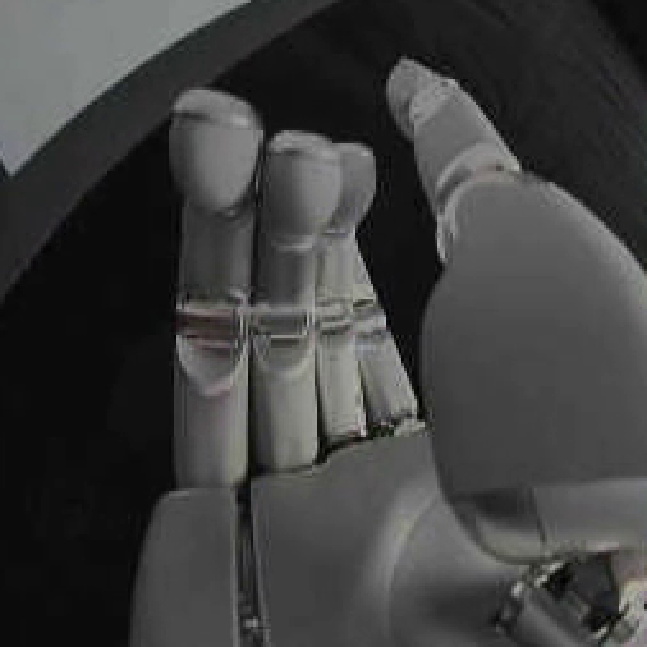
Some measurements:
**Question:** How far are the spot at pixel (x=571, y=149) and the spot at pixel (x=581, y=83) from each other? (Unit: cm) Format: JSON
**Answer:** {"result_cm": 48.6}

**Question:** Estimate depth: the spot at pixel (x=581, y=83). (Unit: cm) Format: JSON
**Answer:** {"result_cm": 107.8}

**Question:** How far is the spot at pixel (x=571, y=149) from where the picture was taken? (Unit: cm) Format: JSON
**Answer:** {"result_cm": 93.9}

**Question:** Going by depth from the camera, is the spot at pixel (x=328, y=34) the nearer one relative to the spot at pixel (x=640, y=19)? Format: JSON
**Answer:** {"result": true}

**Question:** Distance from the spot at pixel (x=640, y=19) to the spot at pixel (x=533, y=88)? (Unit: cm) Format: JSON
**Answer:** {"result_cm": 178.8}

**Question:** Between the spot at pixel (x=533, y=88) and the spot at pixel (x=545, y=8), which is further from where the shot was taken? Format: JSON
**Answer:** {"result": "spot at pixel (x=545, y=8)"}

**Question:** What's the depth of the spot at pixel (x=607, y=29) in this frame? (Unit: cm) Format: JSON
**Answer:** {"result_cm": 137.9}

